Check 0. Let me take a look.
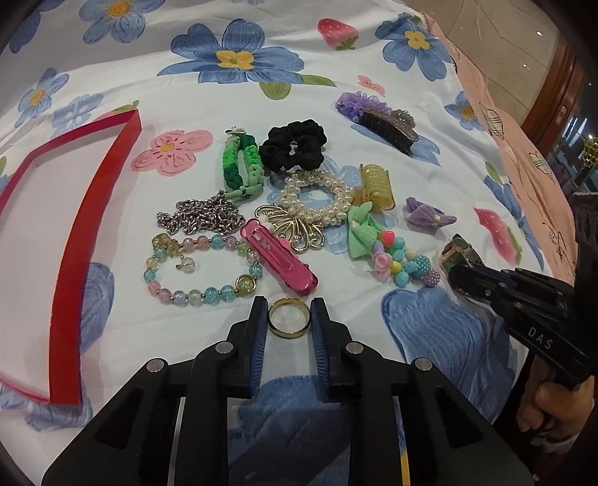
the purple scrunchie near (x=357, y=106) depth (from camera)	27.9 cm.
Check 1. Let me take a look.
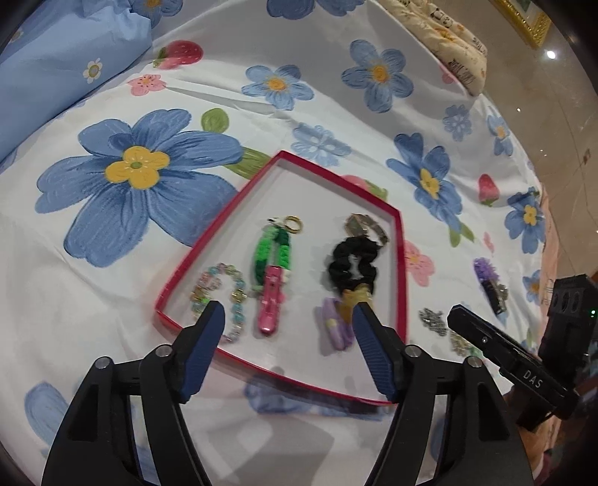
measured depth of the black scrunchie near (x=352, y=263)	24.3 cm.
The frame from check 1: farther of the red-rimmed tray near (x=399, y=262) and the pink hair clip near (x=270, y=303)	The red-rimmed tray.
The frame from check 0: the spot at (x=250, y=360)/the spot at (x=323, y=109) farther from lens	The spot at (x=323, y=109).
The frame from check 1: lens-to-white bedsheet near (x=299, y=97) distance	39.3 cm.
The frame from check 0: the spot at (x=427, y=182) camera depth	23.6 cm.
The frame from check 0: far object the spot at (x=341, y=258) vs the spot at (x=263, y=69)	The spot at (x=263, y=69).
